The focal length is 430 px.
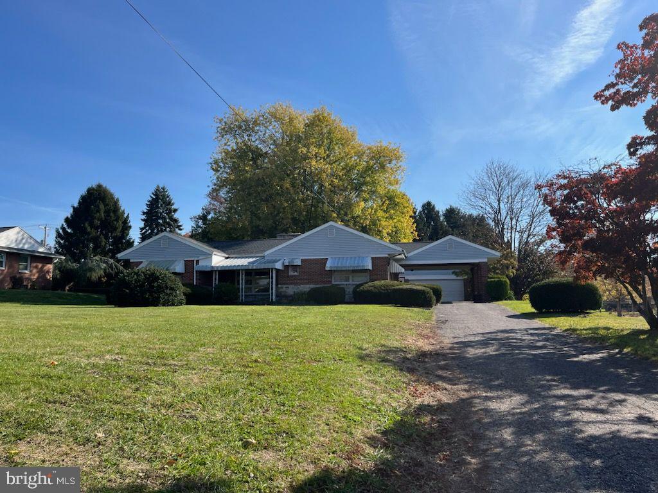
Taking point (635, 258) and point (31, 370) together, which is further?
point (635, 258)

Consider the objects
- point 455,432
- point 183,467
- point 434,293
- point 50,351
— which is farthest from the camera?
point 434,293

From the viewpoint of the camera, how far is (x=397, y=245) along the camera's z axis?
104 ft

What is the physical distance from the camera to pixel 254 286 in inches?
1151

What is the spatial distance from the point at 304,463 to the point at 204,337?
16.8 feet

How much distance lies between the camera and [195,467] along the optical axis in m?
3.18

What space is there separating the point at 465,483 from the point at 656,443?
84.6 inches

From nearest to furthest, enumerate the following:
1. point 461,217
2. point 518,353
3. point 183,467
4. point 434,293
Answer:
point 183,467, point 518,353, point 434,293, point 461,217

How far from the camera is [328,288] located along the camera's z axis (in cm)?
2484

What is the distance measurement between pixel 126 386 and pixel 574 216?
11807 mm

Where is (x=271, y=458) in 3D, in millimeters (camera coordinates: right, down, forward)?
(-463, 1709, 3459)

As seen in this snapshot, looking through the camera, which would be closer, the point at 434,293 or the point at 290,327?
the point at 290,327

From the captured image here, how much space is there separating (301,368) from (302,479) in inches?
116

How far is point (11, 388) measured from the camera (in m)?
4.28

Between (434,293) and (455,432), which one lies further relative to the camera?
(434,293)

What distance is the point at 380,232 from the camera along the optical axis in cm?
4047

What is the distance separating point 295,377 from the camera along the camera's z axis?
18.6ft

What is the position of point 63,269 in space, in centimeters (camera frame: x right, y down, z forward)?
(-2029, 180, 3291)

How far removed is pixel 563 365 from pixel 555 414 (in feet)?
10.3

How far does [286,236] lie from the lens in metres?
32.6

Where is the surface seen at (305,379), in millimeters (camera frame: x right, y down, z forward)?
(-309, 1746, 5656)

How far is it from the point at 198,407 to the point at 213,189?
41474 millimetres

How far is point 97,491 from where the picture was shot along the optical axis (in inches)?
109
